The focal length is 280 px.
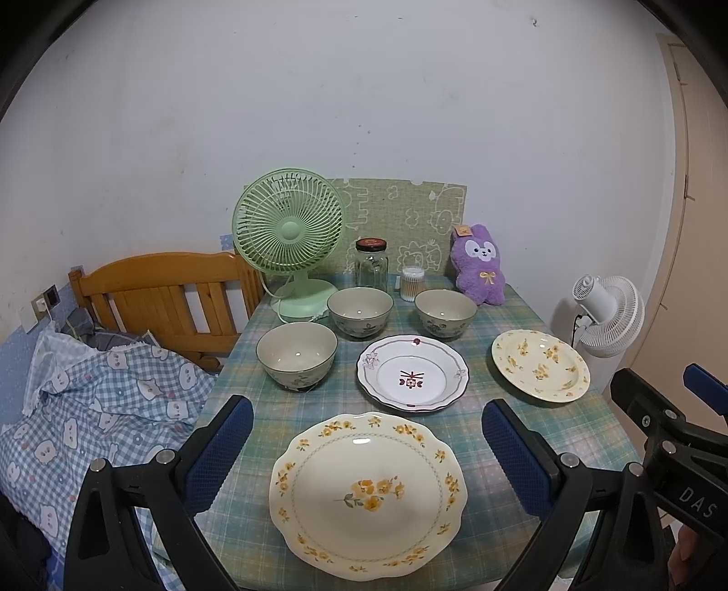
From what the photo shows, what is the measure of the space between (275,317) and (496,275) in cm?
54.3

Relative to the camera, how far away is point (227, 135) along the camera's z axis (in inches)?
21.60

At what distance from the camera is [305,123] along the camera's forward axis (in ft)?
1.826

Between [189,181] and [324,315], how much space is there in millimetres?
556

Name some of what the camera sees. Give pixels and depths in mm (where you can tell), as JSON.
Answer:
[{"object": "cotton swab tub", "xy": [413, 283], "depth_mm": 652}, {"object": "checked tablecloth", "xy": [479, 463], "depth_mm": 307}, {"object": "green desk fan", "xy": [291, 237], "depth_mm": 473}, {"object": "cream flowered plate", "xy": [540, 365], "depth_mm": 457}, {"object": "glass jar", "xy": [372, 265]}, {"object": "red motif", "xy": [412, 378], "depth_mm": 443}]

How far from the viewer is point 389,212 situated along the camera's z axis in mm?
693

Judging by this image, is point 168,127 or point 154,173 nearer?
point 168,127

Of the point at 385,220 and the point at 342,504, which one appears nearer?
the point at 342,504

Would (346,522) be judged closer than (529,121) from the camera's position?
Yes

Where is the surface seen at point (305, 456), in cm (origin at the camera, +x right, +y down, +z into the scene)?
(-7.3, 16.6, 29.9)

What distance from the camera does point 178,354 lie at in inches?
31.53

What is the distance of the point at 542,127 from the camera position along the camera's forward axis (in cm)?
54.2

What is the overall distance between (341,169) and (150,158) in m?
0.594

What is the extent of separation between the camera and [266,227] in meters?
0.459

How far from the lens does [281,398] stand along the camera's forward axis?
41.0 cm

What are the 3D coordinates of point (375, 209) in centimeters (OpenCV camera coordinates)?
(2.2, -28.0, 68.8)

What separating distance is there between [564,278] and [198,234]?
1.195 metres

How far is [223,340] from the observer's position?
0.854m
